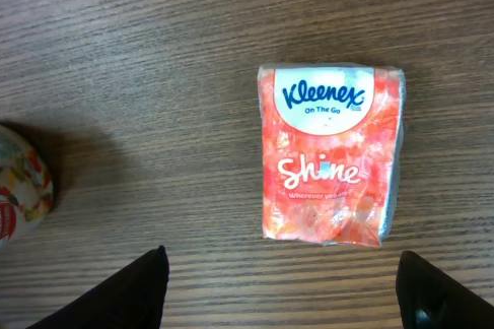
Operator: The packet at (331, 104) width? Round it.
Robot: 0.05 metres
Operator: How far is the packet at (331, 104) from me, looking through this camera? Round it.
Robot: 0.12 metres
